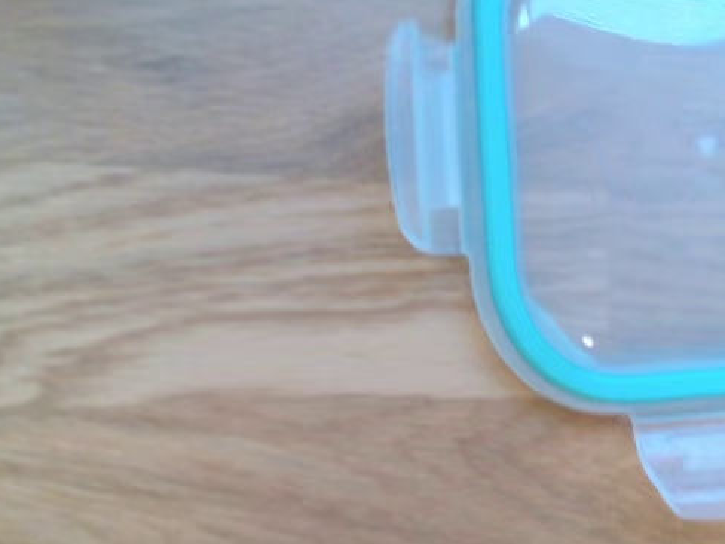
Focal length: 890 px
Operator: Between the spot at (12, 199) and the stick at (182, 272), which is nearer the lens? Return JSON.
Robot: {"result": null}
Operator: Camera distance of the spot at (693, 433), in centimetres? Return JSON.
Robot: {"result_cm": 22.1}
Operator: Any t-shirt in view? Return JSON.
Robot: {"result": false}
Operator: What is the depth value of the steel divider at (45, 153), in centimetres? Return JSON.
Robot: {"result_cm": null}
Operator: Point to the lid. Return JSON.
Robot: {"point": [673, 162]}
